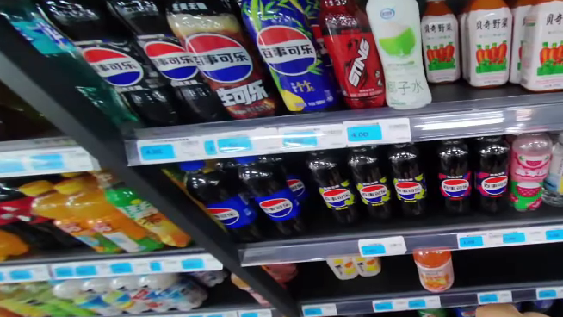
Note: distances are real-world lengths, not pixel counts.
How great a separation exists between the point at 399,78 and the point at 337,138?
120 mm

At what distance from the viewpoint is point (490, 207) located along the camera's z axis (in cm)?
39.9

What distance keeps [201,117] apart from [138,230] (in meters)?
0.36

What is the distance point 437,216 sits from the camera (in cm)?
46.3

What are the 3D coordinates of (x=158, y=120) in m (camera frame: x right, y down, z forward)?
(-0.141, -0.065, 0.480)

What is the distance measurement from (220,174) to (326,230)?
22.5cm

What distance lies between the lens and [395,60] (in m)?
0.29

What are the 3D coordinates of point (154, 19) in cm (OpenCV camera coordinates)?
(-11.8, -19.5, 38.9)

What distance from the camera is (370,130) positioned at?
323mm

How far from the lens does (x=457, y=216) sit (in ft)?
1.46

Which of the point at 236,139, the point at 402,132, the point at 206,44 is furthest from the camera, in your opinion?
the point at 236,139

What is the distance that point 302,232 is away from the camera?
1.918 ft

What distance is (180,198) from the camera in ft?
1.77

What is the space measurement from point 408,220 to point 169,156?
0.39 metres

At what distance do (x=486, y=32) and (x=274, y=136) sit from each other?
0.33m

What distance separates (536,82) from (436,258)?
48.5 cm

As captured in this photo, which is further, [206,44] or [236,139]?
[236,139]

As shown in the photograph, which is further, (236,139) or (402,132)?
(236,139)

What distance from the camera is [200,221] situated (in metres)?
0.57

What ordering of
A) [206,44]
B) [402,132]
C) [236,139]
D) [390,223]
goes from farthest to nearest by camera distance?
1. [390,223]
2. [236,139]
3. [206,44]
4. [402,132]

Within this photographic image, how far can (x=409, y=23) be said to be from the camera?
26.5 centimetres

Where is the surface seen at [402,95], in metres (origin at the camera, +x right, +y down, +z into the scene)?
(0.132, -0.101, 0.310)
